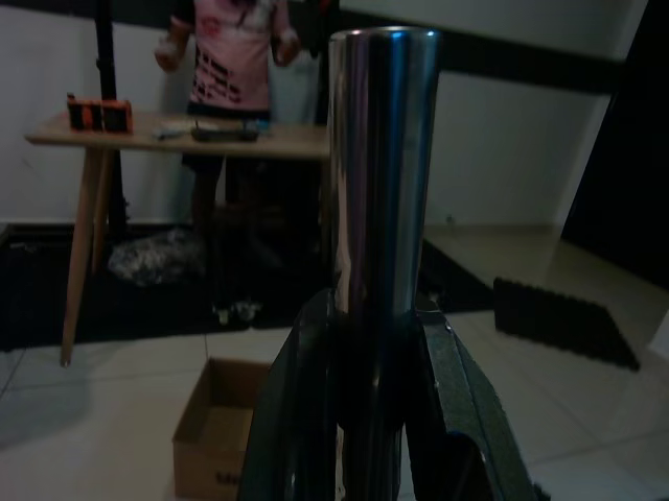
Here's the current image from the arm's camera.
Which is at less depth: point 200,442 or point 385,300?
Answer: point 385,300
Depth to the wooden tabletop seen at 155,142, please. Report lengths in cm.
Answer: 109.8
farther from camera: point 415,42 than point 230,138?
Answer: no
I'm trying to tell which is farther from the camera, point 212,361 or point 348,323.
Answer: point 212,361
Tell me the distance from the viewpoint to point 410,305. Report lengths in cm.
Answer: 7.7
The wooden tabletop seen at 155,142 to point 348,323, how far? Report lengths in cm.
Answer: 116.1
